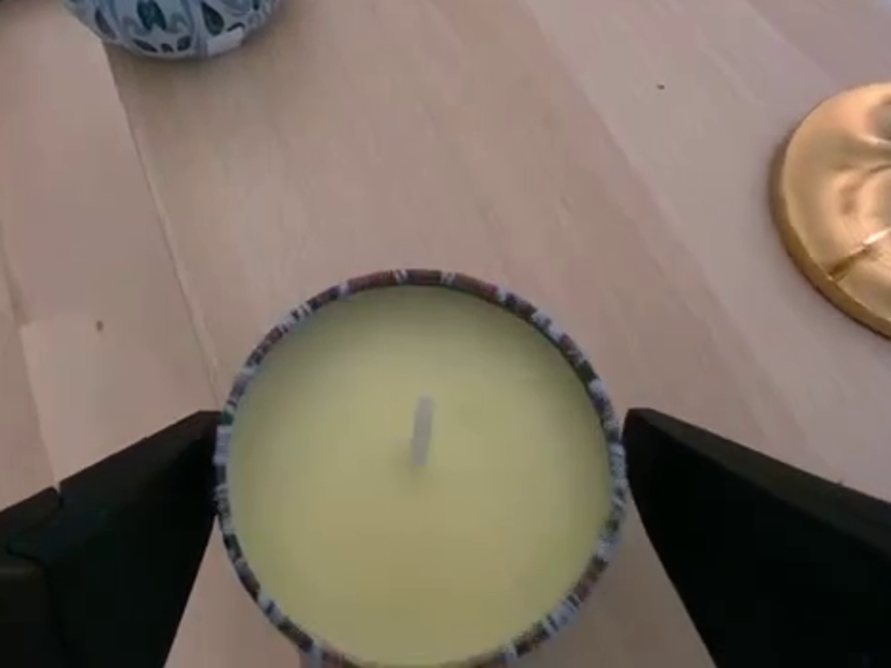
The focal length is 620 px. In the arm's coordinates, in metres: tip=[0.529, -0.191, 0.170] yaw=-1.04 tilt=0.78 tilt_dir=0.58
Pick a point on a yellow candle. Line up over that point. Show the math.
Yellow candle: at (415, 467)
Spot straight below the gripper: (421, 435)
Gap right in the image ≈ -0.002 m
Gap up in the image ≈ -0.009 m
Image right, in the arm's axes = (cos(yaw), sin(yaw)) = (cos(-1.04), sin(-1.04)) = (0.506, -0.862)
Image up, in the arm's axes = (-sin(yaw), cos(yaw)) = (0.862, 0.506)
Move = gap right × image right + gap up × image up = -0.002 × (0.506, -0.862) + (-0.009) × (0.862, 0.506) = (-0.009, -0.003) m
Goal = tip + move = (0.529, -0.191) + (-0.009, -0.003) = (0.520, -0.194) m
Distance to move = √((-0.009)² + (-0.003)²) = 0.009 m
Lined up already (within 0.02 m)? 0.009 < 0.02, so yes
